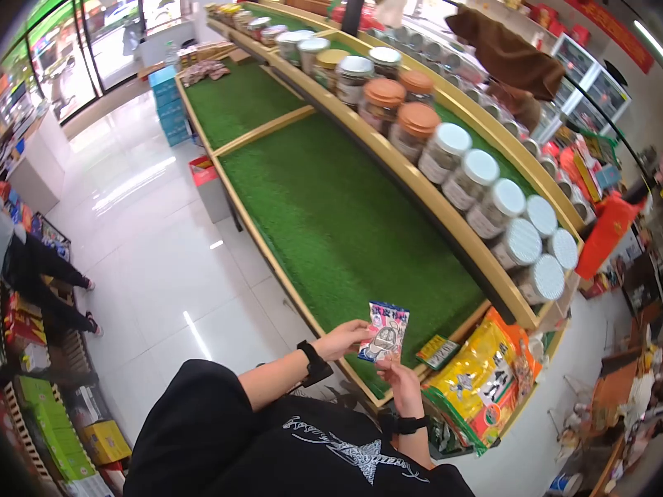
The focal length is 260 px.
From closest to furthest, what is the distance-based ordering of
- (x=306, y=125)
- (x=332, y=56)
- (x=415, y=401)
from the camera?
(x=415, y=401) < (x=332, y=56) < (x=306, y=125)

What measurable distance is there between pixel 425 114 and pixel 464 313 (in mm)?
695

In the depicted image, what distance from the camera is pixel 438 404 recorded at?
23.27 inches

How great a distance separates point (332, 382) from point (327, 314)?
650mm

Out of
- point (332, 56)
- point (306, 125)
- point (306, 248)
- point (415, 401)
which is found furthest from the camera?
point (306, 125)

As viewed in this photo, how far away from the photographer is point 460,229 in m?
0.495

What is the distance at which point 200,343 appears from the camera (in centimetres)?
117.2

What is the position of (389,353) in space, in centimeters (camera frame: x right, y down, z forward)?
(12.0, 22.0, 49.1)

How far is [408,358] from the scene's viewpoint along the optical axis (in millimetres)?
793

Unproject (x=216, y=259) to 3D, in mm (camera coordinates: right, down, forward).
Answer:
(-726, 71, 1481)

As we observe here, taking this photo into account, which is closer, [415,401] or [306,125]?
[415,401]

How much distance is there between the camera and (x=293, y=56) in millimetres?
647

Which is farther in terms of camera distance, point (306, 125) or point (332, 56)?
point (306, 125)

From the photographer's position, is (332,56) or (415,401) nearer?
(415,401)

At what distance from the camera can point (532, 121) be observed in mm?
814

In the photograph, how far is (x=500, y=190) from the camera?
1.209 ft

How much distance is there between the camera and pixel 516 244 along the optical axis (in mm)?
399

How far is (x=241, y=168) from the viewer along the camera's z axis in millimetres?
1027

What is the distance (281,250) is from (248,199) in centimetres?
26.9

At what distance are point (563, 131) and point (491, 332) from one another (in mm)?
3824

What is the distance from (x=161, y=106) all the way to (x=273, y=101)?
1.115 m

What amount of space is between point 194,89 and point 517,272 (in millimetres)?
1975

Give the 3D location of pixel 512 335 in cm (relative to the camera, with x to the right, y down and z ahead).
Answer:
(62.9, 31.0, 68.6)
